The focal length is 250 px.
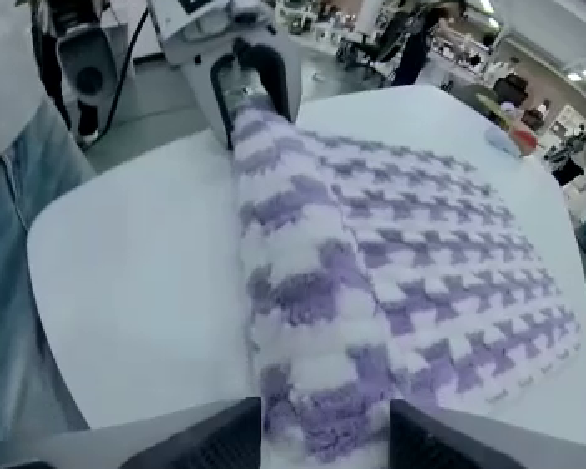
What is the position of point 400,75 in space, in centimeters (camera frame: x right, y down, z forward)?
(124.8, -199.2, 273.3)

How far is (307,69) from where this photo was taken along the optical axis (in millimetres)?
3450

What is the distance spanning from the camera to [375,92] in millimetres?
528

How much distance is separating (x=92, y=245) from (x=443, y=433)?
0.784 ft

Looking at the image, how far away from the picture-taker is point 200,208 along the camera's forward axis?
20.8 cm

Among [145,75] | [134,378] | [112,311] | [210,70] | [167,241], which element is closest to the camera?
[134,378]

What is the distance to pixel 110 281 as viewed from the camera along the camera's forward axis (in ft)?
0.504

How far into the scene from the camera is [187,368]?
128 mm

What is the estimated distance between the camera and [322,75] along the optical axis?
334.6 centimetres

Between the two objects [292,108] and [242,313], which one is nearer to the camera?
[242,313]

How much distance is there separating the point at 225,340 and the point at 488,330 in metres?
0.213

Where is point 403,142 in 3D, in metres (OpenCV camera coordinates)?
(0.168, -0.148, 0.365)

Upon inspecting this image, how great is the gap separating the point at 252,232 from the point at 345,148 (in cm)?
19.5

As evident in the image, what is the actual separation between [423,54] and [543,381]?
338.2cm

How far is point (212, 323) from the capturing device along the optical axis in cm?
14.8

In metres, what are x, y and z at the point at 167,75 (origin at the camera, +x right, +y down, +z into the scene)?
(-1.425, -1.822, 2.568)

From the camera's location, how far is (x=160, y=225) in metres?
0.190

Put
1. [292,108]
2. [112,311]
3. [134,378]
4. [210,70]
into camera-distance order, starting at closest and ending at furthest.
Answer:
1. [134,378]
2. [112,311]
3. [210,70]
4. [292,108]

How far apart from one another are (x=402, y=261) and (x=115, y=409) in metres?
0.226

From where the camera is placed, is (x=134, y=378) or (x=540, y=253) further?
(x=540, y=253)

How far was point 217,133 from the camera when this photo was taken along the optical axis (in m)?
0.246

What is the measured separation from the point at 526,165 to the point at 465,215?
577 mm

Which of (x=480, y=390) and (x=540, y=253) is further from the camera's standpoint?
(x=540, y=253)
